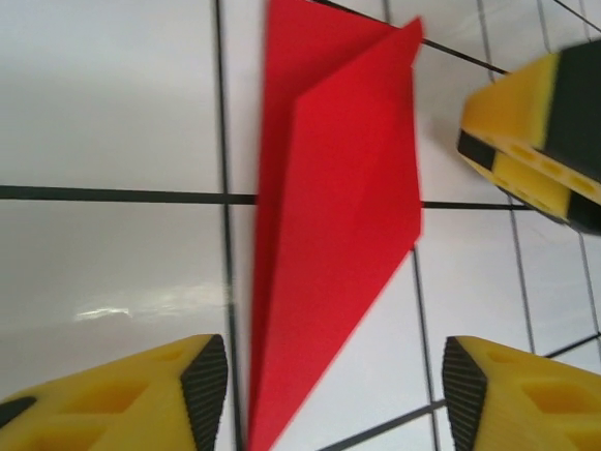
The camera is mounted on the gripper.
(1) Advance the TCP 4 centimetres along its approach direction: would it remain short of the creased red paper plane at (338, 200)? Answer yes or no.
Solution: yes
